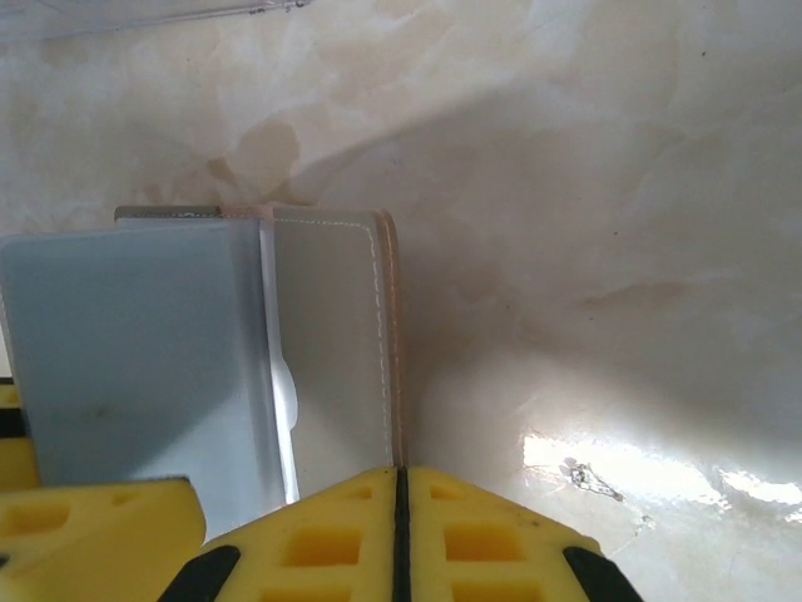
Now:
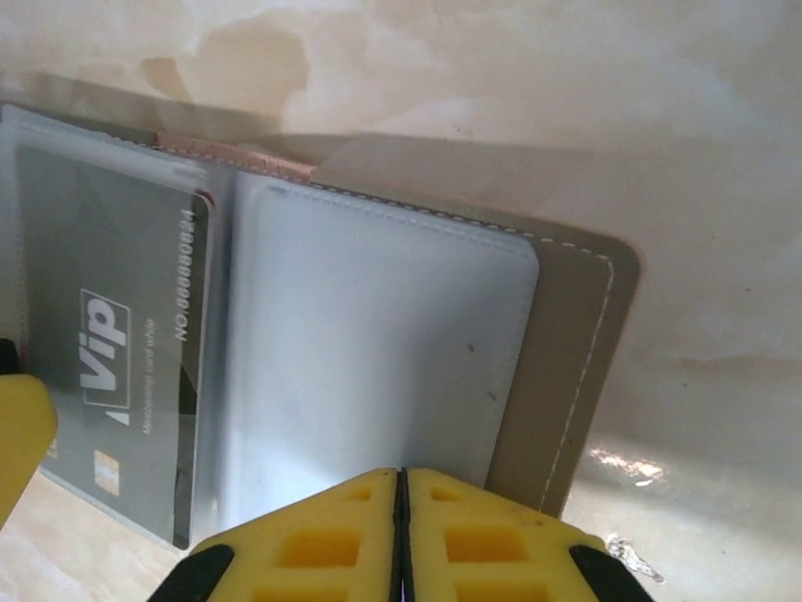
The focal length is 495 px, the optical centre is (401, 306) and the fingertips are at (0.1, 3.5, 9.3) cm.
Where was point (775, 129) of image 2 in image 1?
[598, 111]
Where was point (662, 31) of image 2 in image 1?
[505, 66]
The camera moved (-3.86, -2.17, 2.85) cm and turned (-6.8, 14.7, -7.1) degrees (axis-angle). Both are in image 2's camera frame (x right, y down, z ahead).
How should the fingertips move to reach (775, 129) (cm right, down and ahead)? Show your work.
Match in image 1: (598, 111)
Lens distortion: small
Without the rotation = (598, 111) rotated by (6.8, -14.7, 7.1) degrees = (493, 75)
Disparity in x = 493 − 775 = -282 px
Pixels from centre = 493 − 401 = 92 px
Depth = (focal length × move right − pixels from centre × move ahead) ÷ disparity = (495 × (-3.86) − 92 × 2.85) ÷ (-282) = (-1910.7 − 262.2) ÷ (-282) = -2172.9 ÷ (-282) = 7.7 cm
Right of the camera = (x − centre x) × depth ÷ focal length = (775 − 401) × 7.7 ÷ 495 = 5.8 cm
Down from the camera = (y − centre y) × depth ÷ focal length = (129 − 306) × 7.7 ÷ 495 = -2.8 cm
Offset = (right, down, depth) − fingertips = (5.8, -2.8, 7.7) − (0.1, 3.5, 9.3) = (5.7, -6.3, -1.6) cm
Between the fingers? no
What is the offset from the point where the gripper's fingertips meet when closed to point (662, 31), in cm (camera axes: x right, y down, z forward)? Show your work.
Match in image 1: (505, 66)
Lens distortion: small
Without the rotation = (505, 66) rotated by (6.8, -14.7, 7.1) degrees = (413, 5)
Disparity in x = 413 − 662 = -249 px
Pixels from centre = 413 − 401 = 12 px
Depth = (focal length × move right − pixels from centre × move ahead) ÷ disparity = (495 × (-3.86) − 12 × 2.85) ÷ (-249) = (-1910.7 − 34.2) ÷ (-249) = -1944.9 ÷ (-249) = 7.8 cm
Right of the camera = (x − centre x) × depth ÷ focal length = (662 − 401) × 7.8 ÷ 495 = 4.1 cm
Down from the camera = (y − centre y) × depth ÷ focal length = (31 − 306) × 7.8 ÷ 495 = -4.3 cm
Offset = (right, down, depth) − fingertips = (4.1, -4.3, 7.8) − (0.1, 3.5, 9.3) = (4.0, -7.8, -1.5) cm
Between the fingers? no
